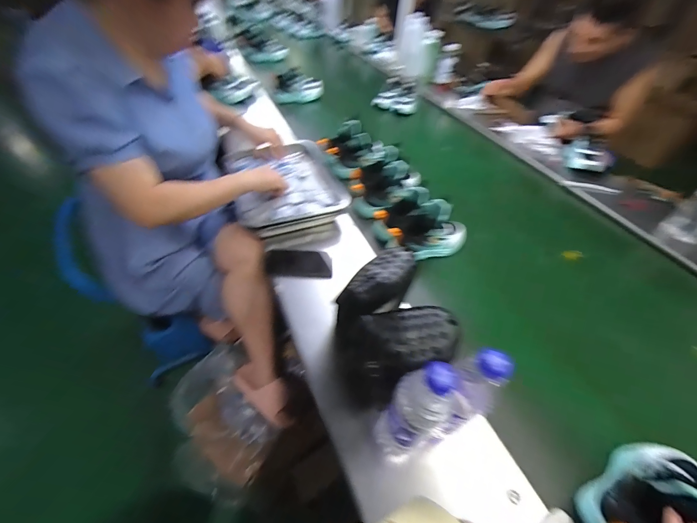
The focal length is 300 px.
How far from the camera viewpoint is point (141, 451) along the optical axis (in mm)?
1156

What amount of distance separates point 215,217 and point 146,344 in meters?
0.60

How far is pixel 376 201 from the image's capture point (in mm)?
817

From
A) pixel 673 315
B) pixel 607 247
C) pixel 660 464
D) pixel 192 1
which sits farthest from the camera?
pixel 607 247

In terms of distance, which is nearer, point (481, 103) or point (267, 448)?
point (267, 448)

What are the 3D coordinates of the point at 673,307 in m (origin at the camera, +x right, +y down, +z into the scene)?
(0.772, 0.109, 0.706)

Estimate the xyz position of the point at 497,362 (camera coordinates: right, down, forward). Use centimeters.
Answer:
(15.5, 10.5, 30.9)

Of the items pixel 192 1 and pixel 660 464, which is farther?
pixel 192 1

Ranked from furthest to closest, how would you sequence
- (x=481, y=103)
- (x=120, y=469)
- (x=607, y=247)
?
(x=481, y=103) → (x=120, y=469) → (x=607, y=247)

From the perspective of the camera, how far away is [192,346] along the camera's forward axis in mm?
1087

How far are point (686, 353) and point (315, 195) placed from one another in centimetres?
91.5

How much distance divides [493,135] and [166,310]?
1.41 metres

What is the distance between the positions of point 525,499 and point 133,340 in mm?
1129

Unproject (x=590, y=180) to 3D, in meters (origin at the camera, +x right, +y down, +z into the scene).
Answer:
(0.896, -0.300, 1.101)

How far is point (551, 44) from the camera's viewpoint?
1398 mm

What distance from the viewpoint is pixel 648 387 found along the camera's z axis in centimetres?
67.9

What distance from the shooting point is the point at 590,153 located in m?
1.09

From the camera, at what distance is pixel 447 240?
2.457ft

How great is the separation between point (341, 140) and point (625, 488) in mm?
992

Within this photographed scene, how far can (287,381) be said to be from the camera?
750 millimetres

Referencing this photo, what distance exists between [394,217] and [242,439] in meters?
0.68

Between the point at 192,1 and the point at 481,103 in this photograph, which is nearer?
the point at 192,1

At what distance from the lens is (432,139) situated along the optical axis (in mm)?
1218
